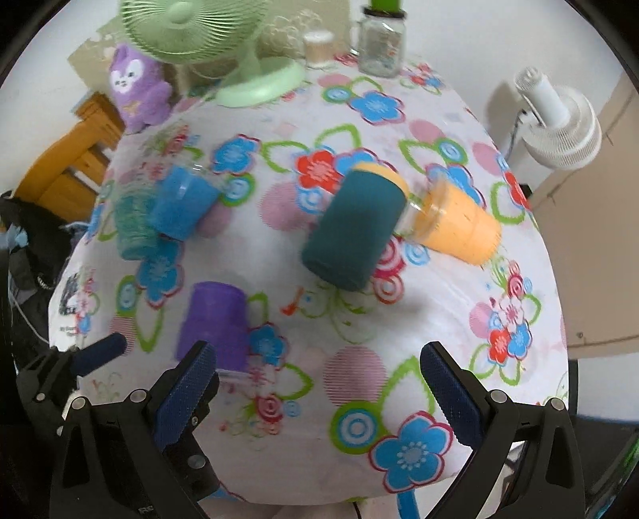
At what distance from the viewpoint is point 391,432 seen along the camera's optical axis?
7.43 inches

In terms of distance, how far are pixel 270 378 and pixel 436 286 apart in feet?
0.605

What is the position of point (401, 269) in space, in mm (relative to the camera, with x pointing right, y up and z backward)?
(82, 4, -232)

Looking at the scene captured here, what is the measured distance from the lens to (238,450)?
0.194 meters

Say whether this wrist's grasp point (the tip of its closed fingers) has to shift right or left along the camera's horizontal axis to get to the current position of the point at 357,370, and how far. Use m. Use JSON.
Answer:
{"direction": "right", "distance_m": 0.035}

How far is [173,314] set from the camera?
242 mm

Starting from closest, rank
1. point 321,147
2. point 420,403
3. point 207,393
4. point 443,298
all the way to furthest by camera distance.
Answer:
point 207,393, point 420,403, point 443,298, point 321,147

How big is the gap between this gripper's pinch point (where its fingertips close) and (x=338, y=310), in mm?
100

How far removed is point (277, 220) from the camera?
0.259m

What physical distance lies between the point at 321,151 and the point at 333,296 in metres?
0.182

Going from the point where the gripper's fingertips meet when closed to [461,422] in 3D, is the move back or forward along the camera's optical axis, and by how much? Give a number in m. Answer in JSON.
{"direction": "back", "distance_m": 0.064}

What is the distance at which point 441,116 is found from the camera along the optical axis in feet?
0.950

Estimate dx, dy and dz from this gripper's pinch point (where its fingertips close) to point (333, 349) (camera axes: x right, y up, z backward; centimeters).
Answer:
(1.4, -3.3, -8.8)

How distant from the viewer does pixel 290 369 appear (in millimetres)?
216

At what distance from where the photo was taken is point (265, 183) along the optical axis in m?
0.275

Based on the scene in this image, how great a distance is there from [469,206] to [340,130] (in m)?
0.203

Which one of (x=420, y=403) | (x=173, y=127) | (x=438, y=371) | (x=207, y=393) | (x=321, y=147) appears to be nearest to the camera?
(x=438, y=371)

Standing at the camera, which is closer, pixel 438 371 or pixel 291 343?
pixel 438 371

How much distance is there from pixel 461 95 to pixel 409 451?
2.643 feet

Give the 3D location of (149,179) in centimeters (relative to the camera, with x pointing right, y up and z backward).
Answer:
(-27.3, 15.3, -31.0)

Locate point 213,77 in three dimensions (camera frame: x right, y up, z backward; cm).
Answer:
(-20.2, 38.3, -33.3)

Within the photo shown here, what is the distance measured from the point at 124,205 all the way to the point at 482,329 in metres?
0.420

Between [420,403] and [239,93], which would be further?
[239,93]

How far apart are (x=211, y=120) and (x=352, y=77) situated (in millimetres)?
257

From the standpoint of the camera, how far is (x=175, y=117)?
35.4 centimetres

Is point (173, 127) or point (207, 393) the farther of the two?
point (173, 127)

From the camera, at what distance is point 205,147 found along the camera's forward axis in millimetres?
310
